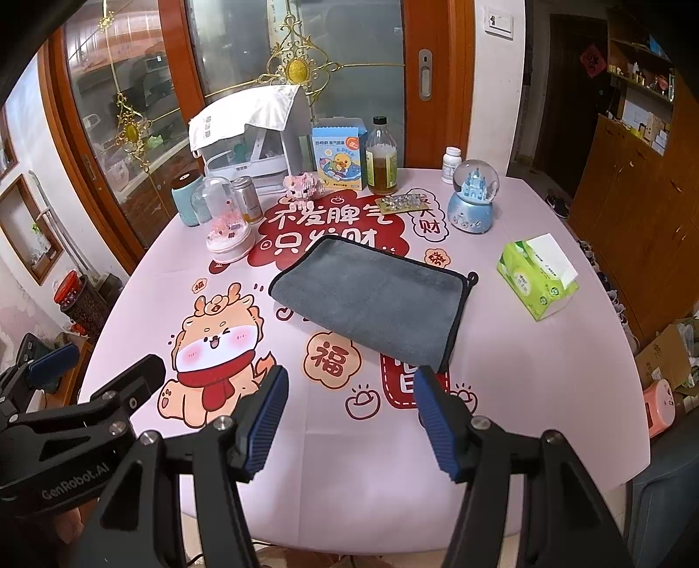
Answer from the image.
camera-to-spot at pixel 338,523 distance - 23 cm
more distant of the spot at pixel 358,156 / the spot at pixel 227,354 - the spot at pixel 358,156
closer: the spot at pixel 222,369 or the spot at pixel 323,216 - the spot at pixel 222,369
